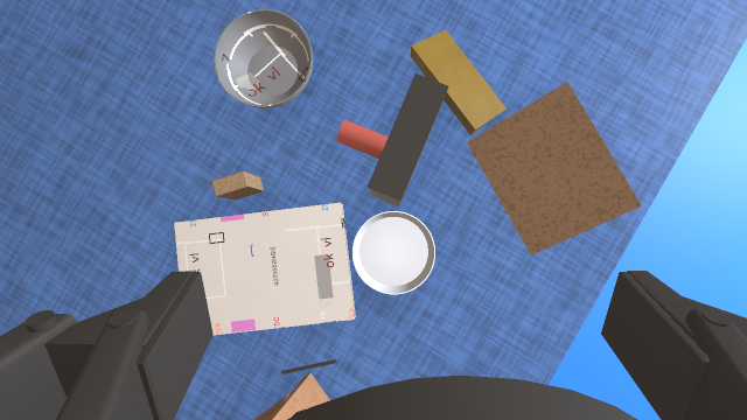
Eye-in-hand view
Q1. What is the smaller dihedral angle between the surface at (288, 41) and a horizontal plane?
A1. approximately 44 deg

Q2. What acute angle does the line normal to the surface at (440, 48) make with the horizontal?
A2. approximately 61 deg

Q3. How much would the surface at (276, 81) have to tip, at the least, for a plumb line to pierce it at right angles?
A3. approximately 0 deg

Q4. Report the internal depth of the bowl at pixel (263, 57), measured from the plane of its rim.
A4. approximately 3.7 centimetres

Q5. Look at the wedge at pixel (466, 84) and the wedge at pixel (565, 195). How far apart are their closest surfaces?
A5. approximately 0.4 centimetres

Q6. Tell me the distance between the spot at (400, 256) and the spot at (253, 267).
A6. approximately 15.7 centimetres

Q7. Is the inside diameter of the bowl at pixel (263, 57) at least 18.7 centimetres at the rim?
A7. nope

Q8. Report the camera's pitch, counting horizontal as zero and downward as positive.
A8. approximately 86 deg

